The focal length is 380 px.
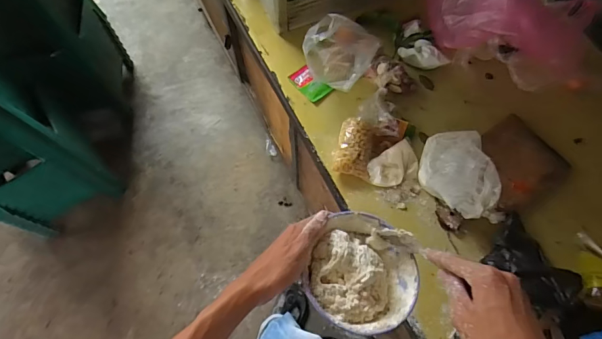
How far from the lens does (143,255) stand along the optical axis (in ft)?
4.85

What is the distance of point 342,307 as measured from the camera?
446mm

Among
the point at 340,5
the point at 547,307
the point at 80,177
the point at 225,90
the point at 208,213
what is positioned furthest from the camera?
the point at 225,90

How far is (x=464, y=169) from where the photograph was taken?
73.9cm

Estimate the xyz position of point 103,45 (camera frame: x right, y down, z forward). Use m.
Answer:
(-0.744, -0.467, 1.445)

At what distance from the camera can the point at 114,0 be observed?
6.544 feet

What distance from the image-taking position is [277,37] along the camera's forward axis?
0.96 metres

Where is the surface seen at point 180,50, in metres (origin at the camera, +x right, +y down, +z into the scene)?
(-0.578, -0.569, 1.840)

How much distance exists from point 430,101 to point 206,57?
4.126 ft

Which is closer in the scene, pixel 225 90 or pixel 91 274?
pixel 91 274

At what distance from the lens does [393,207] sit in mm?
786

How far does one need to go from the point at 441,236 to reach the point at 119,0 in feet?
6.63

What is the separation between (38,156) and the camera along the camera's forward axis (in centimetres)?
116.4

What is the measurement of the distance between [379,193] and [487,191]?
202mm

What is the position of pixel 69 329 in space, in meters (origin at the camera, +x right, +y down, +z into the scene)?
(-0.814, 0.564, 1.352)

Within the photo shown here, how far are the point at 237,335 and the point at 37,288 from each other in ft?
2.54

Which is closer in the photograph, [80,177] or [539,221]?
[539,221]

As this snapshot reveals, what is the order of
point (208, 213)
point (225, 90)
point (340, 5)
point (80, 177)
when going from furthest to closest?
point (225, 90)
point (208, 213)
point (80, 177)
point (340, 5)

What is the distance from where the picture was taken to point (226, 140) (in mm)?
1674

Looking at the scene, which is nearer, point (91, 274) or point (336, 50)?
point (336, 50)

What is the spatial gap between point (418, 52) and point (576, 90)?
1.265 feet

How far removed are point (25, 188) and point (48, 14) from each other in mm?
555

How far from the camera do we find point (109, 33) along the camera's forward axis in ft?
5.03
